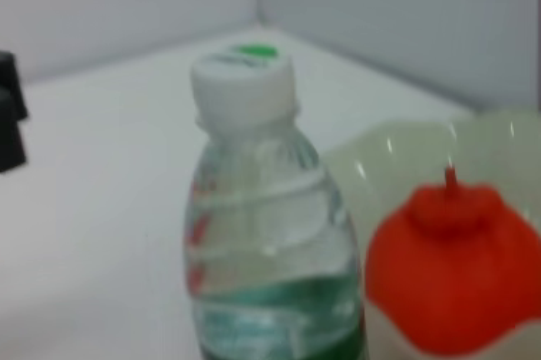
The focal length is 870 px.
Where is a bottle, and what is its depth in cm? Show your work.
Position in the image: (281, 310)
Edges: (184, 267), (357, 250)
Size in pixels = √((357 - 184)² + (267 - 250)²) = 174 px
Physical size ≈ 5.8 cm
Depth = focal length × physical size / size in pixels = 870 × 5.8 / 174 = 29.0 cm
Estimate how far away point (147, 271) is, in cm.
49.3
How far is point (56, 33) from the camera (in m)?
0.819
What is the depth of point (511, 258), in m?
0.383
